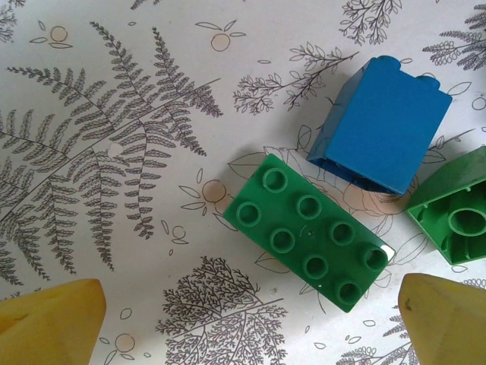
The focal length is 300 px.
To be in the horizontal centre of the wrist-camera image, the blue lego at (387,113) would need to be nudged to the left.
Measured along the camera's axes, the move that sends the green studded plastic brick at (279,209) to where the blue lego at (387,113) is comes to 3.6 centimeters to the right, 3.4 centimeters up and 1.4 centimeters back.
